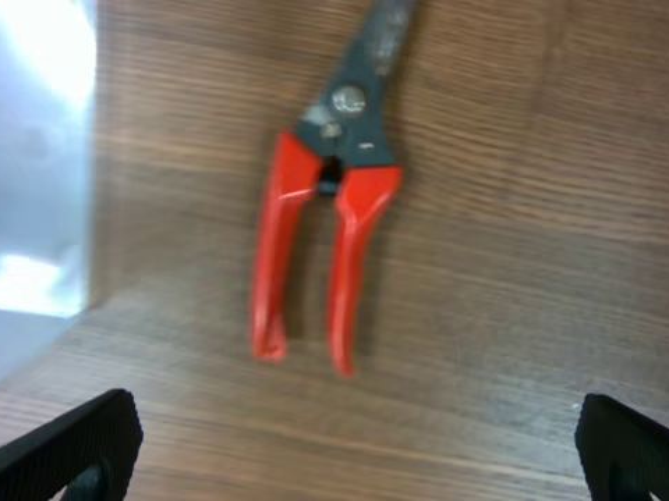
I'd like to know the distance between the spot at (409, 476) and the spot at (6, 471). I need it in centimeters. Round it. Roughly 20 cm in a straight line.
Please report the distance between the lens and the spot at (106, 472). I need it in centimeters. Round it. It's roughly 9 cm from the lens.
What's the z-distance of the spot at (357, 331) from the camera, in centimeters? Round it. 21 cm, roughly.
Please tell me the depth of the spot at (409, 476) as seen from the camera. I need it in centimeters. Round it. About 22 cm.
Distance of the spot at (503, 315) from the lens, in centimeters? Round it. Approximately 20 cm.
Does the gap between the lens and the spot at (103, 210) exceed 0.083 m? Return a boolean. true
